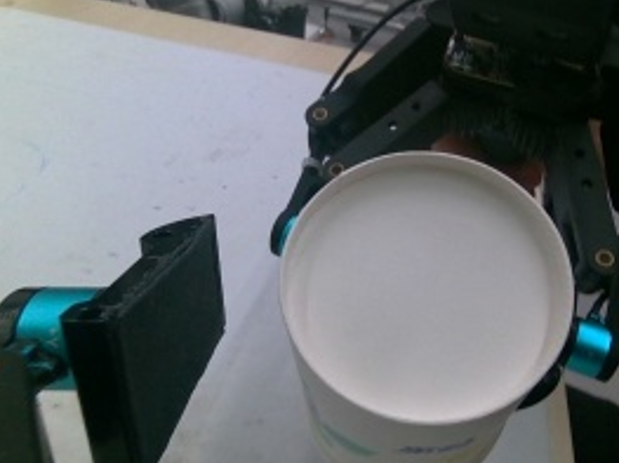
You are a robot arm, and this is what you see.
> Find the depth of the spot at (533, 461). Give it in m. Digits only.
0.200
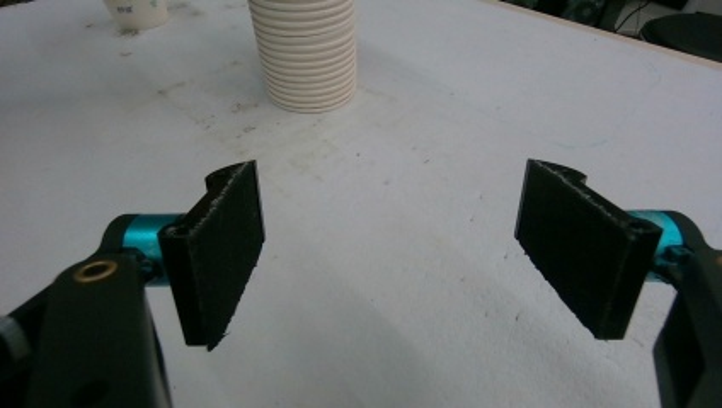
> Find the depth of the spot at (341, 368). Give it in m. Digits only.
0.151
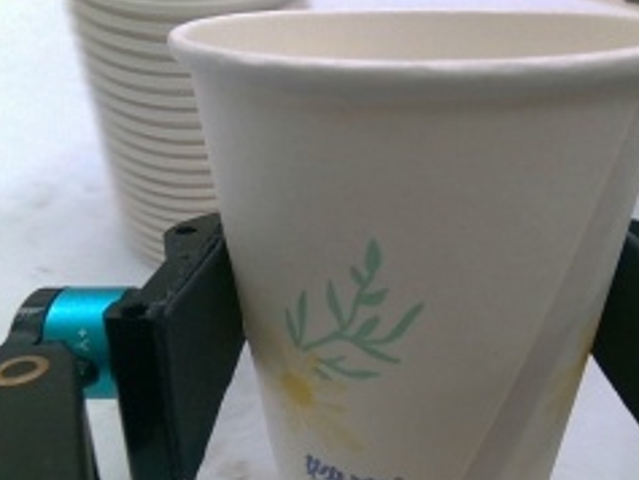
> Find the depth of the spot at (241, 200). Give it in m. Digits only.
0.073
